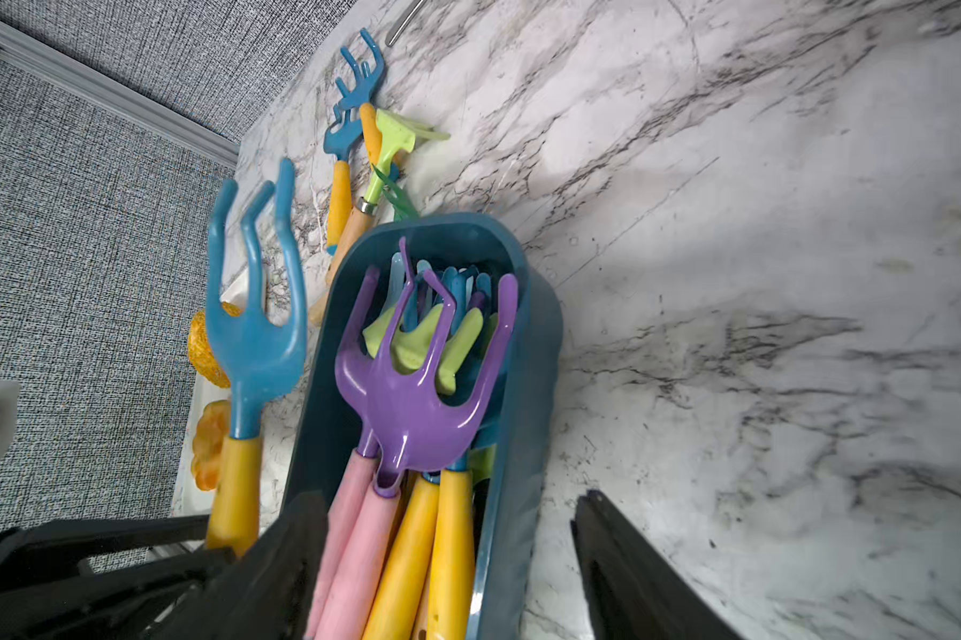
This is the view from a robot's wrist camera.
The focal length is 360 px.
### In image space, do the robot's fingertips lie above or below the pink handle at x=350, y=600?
Above

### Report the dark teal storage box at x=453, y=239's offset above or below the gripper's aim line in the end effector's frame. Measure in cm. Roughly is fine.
3 centimeters up

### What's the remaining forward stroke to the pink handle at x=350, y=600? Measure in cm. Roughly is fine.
4 centimeters

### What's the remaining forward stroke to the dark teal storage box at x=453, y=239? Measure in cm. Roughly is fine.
14 centimeters

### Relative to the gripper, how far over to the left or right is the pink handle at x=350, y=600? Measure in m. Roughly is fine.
0.05 meters left

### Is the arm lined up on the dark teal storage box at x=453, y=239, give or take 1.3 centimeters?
No

